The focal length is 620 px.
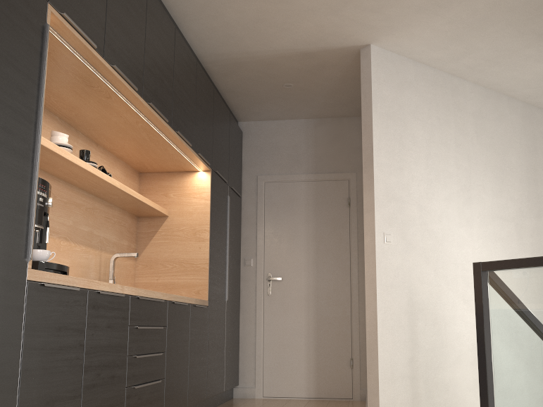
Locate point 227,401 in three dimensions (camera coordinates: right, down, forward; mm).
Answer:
(-396, 1765, 5553)

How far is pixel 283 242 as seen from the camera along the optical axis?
6.03 m

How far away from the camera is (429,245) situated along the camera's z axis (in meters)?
4.65

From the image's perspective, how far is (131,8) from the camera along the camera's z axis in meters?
3.36

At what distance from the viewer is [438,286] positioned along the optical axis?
463 centimetres

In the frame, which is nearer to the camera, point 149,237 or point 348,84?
point 149,237

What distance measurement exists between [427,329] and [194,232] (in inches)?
75.1

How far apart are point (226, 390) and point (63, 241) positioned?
7.35 feet

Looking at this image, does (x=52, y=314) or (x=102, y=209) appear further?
(x=102, y=209)

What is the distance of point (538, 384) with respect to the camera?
305 centimetres

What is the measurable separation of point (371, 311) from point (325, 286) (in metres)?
1.63

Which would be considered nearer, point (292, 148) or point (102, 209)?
point (102, 209)

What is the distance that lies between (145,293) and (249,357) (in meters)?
2.64

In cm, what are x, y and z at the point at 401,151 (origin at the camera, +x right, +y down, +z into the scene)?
(96, -38, 462)

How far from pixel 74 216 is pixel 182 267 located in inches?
46.1

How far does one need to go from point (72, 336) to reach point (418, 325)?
2.66 metres

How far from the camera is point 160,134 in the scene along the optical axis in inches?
159

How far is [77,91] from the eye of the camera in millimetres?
3346

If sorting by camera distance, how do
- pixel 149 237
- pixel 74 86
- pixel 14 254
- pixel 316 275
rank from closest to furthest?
pixel 14 254
pixel 74 86
pixel 149 237
pixel 316 275

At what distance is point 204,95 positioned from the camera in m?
4.84

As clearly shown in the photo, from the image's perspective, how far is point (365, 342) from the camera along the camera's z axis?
573cm

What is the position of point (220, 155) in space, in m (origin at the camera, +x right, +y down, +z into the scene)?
(-0.44, -0.40, 5.31)

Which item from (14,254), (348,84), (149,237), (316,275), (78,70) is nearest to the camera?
(14,254)
